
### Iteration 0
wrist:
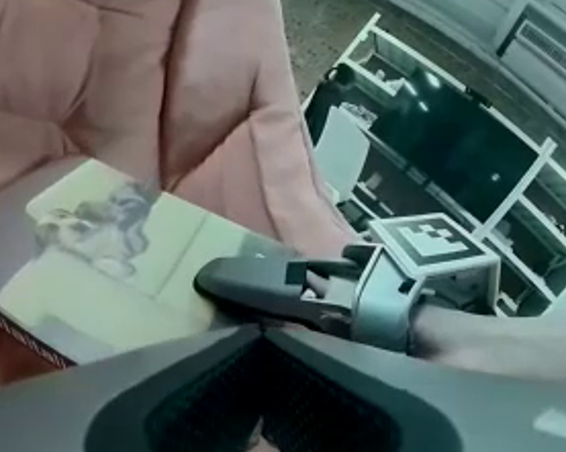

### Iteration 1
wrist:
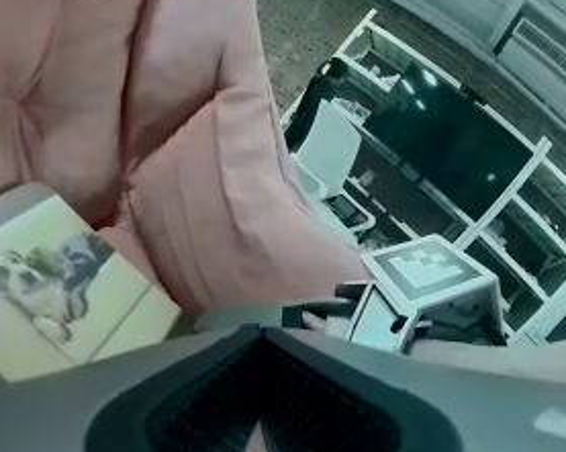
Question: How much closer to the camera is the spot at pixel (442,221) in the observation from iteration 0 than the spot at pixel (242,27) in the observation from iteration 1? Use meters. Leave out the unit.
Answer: 0.173

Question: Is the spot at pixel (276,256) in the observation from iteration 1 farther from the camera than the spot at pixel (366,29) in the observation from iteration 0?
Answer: nope

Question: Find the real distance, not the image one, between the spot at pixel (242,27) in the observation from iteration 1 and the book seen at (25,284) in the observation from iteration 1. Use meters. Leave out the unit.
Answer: 0.423

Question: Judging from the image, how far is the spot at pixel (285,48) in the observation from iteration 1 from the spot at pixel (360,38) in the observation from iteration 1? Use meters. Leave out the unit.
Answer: 1.158

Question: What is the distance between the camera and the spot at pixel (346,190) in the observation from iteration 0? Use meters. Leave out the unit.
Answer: 1.957

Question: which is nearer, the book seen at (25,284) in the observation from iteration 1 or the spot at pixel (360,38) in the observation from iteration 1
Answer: book seen at (25,284) in the observation from iteration 1

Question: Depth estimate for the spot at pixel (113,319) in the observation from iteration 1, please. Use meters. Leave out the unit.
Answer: 0.244

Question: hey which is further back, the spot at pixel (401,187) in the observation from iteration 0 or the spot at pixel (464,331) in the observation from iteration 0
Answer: spot at pixel (401,187) in the observation from iteration 0

